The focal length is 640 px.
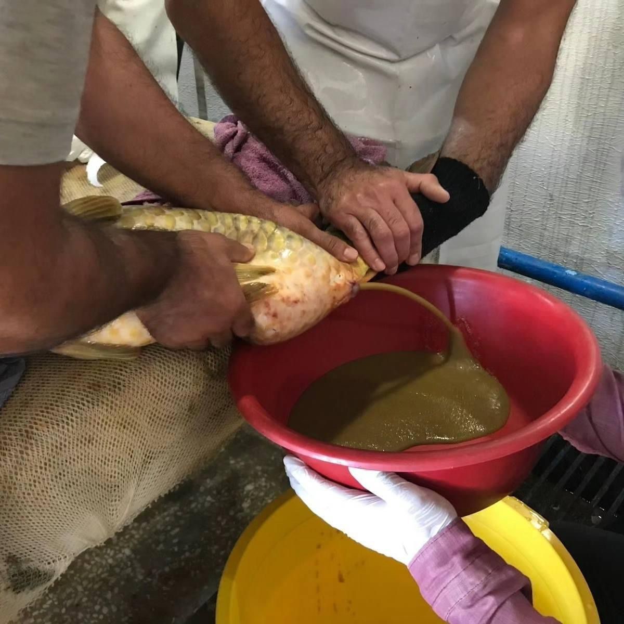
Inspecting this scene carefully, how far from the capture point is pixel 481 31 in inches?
42.4

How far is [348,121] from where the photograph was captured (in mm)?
1048

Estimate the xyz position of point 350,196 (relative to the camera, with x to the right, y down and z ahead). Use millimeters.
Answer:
(46, -139, 766)

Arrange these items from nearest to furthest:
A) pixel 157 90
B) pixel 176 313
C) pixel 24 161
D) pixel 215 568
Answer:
pixel 24 161 → pixel 176 313 → pixel 157 90 → pixel 215 568

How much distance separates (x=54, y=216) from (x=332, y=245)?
0.35 meters

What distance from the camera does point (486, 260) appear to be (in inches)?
47.6

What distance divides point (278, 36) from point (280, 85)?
0.08 meters

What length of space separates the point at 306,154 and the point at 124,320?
355 mm

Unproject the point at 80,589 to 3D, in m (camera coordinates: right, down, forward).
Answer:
(-0.40, 0.48, 1.09)

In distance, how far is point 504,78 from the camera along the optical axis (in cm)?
94

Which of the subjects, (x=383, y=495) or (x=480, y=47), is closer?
(x=383, y=495)

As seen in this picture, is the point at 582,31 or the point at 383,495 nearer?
the point at 383,495

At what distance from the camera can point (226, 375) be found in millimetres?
719

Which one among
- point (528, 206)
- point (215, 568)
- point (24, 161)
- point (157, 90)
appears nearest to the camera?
point (24, 161)

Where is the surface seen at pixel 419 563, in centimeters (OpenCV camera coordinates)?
(11, 25, 63)

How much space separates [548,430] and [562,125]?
89 cm

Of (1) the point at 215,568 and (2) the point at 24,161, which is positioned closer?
(2) the point at 24,161

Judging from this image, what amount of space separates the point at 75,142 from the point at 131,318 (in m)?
0.54

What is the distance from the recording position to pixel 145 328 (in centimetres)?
62

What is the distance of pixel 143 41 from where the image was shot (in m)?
1.37

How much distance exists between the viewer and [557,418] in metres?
0.54

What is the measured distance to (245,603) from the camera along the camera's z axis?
0.80 meters

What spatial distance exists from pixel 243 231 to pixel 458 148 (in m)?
0.38
